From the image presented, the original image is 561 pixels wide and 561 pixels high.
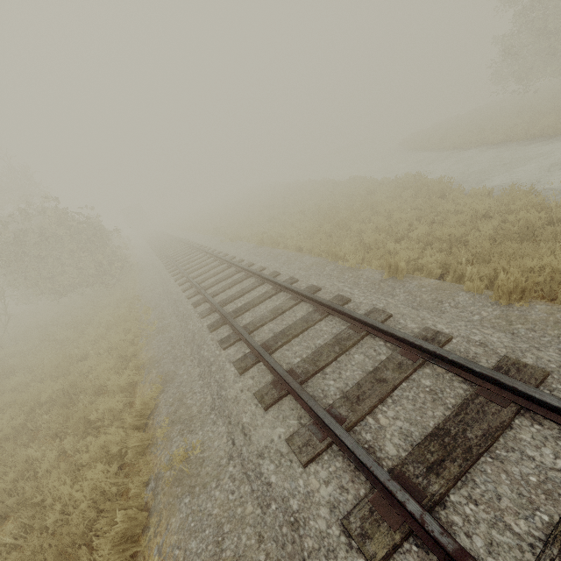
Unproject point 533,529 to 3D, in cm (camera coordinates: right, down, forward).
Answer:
(178, 175, 197)

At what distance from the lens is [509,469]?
2314 mm

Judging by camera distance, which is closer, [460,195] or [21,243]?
[460,195]

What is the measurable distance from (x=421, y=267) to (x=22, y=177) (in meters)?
32.1

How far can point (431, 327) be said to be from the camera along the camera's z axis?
4059mm

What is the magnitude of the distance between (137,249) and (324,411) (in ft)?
102

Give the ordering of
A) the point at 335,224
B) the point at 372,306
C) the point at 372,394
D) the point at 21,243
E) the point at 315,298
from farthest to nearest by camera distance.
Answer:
the point at 21,243
the point at 335,224
the point at 315,298
the point at 372,306
the point at 372,394

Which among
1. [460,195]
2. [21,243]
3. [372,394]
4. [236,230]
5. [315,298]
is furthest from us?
[236,230]

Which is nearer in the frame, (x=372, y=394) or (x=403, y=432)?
(x=403, y=432)

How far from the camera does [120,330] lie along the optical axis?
9102mm

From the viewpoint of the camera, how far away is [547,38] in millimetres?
15375

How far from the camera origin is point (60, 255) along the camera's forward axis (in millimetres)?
14859

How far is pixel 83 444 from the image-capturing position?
5.18m

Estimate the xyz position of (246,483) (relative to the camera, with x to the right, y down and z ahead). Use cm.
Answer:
(-38, 228, 315)

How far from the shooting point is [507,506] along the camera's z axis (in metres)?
2.12

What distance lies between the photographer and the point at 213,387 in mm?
4773

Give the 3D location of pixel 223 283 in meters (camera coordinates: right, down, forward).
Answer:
(-1.84, 0.10, 9.12)

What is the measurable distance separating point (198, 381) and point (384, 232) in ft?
22.2

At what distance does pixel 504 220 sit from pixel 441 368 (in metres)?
6.09

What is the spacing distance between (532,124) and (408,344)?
18.2 metres

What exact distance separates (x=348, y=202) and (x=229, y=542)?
1391 centimetres

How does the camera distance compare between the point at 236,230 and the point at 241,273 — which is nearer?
the point at 241,273
